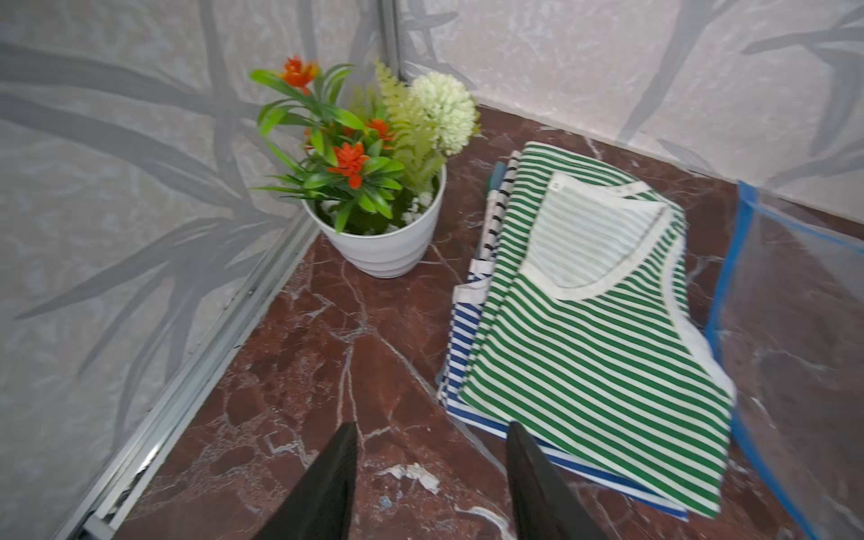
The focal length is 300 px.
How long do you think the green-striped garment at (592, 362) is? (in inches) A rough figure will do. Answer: About 10 in.
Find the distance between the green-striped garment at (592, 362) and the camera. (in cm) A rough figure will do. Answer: About 26 cm.
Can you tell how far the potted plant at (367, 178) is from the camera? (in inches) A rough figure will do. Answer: About 9 in.
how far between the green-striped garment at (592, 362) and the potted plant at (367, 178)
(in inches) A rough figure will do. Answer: About 9 in.
